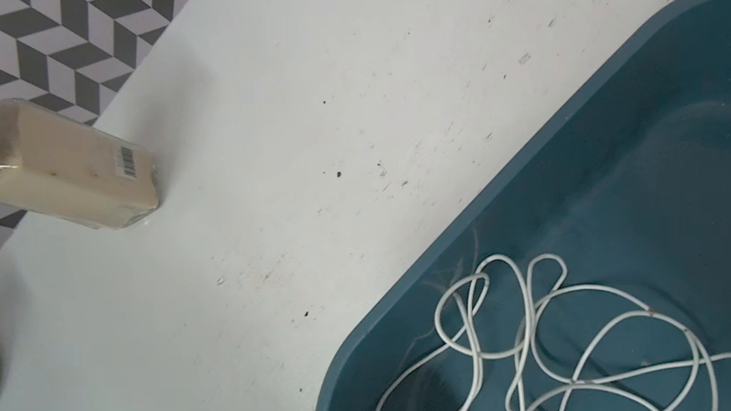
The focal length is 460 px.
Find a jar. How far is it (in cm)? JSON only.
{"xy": [24, 158], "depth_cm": 25.0}
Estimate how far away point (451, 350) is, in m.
0.222
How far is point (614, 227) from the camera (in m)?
0.208
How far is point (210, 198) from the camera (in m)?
0.306
